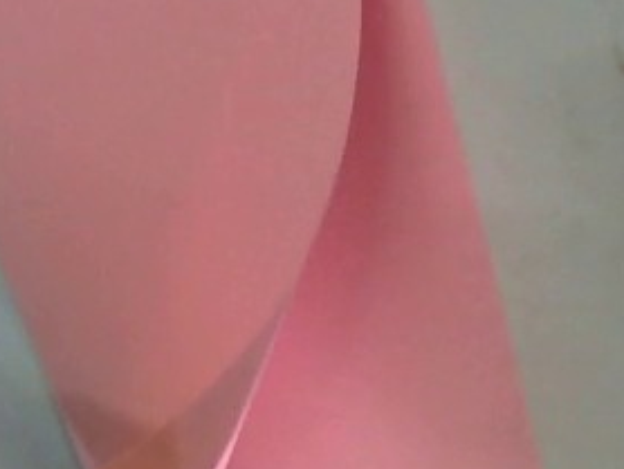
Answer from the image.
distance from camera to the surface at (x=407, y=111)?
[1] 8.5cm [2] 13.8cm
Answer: 1
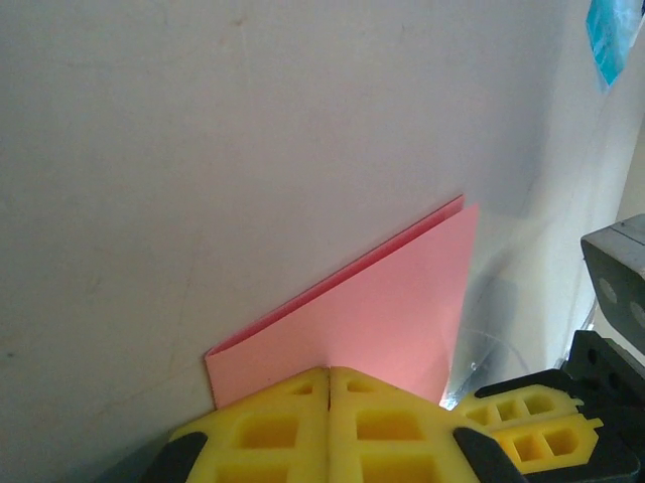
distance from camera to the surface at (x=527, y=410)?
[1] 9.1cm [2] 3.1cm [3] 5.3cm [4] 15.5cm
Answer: 4
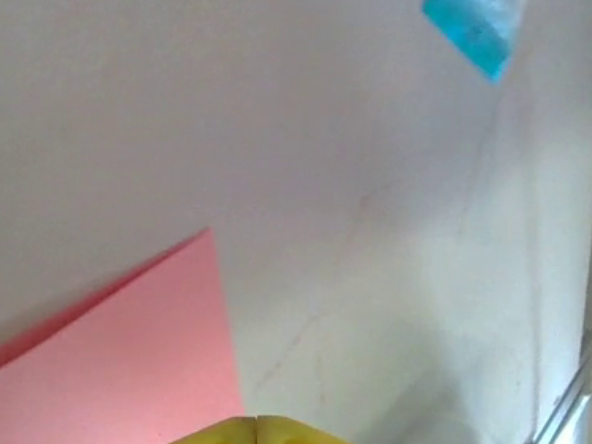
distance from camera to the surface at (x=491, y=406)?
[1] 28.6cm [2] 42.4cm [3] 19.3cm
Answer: 2
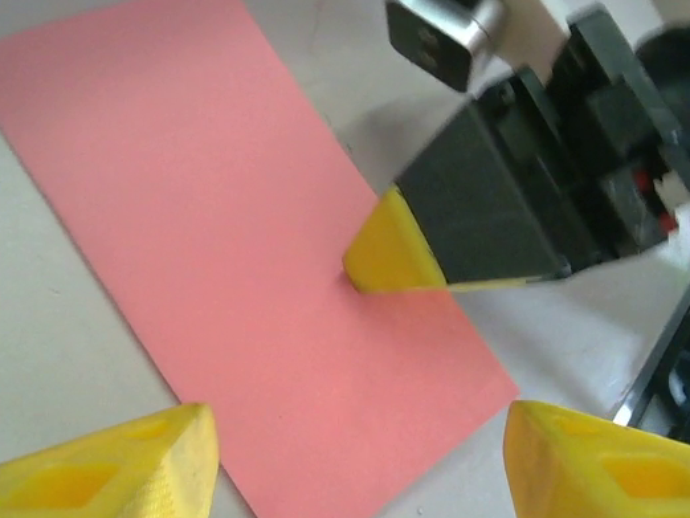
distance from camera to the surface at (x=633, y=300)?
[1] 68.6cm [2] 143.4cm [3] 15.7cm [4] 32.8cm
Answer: 4
